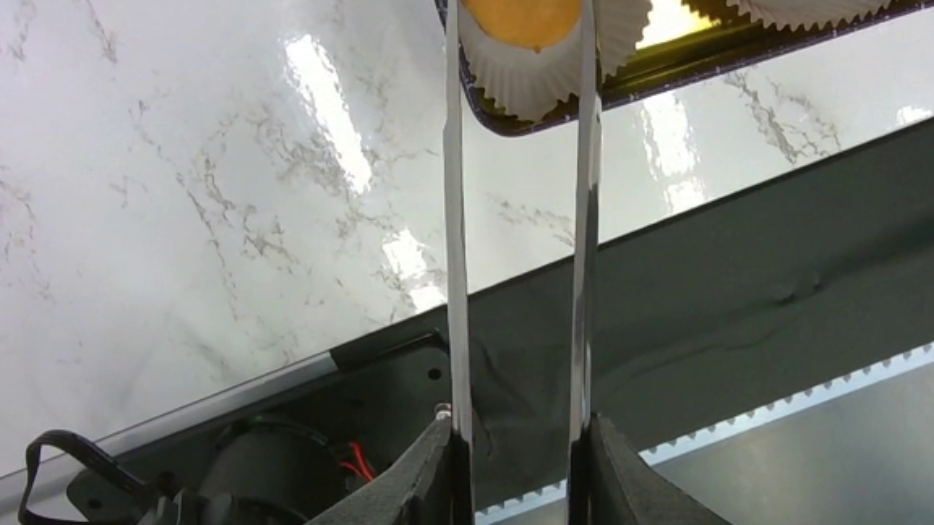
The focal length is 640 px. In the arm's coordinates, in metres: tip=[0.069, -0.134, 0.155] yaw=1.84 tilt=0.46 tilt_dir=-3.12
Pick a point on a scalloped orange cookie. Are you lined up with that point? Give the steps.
Scalloped orange cookie: pixel (526, 5)
Spot straight below the gripper: (482, 257)
Offset right in the image ~ 0.015 m
Offset up in the image ~ 0.095 m
Image right, in the arm's axes = (cos(yaw), sin(yaw)) = (cos(1.84), sin(1.84)) = (-0.266, 0.964)
Image up, in the arm's axes = (-sin(yaw), cos(yaw)) = (-0.964, -0.266)
Move = offset right * image right + offset up * image up = 0.015 * (-0.266, 0.964) + 0.095 * (-0.964, -0.266) = (-0.096, -0.011) m
New position = tip + move = (0.069, -0.134) + (-0.096, -0.011) = (-0.027, -0.145) m
Length of the move = sqrt((-0.096)**2 + (-0.011)**2) = 0.097 m
Lined up (within 0.02 m)? 0.097 >= 0.02, so no
